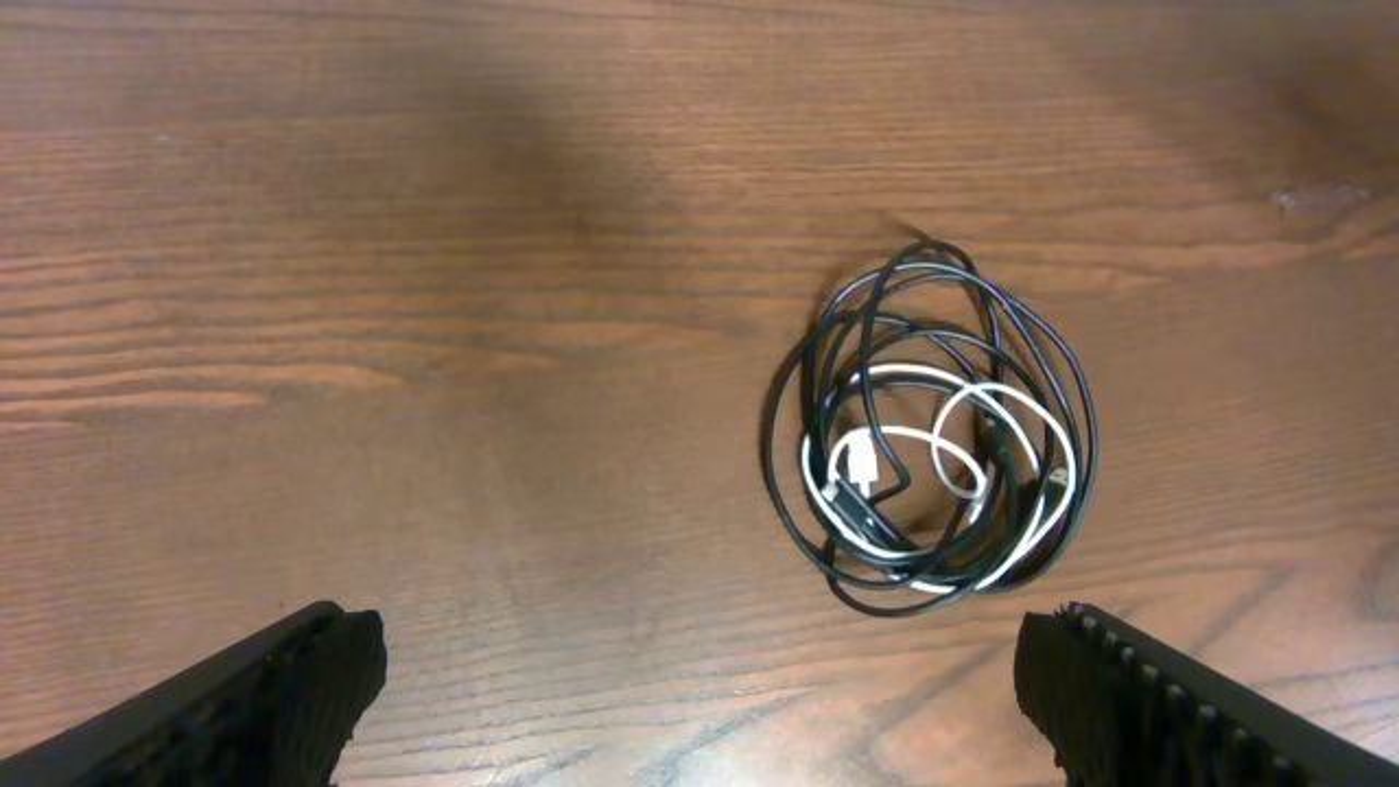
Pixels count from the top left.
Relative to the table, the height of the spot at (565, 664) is 0mm.
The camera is 353mm above the table.
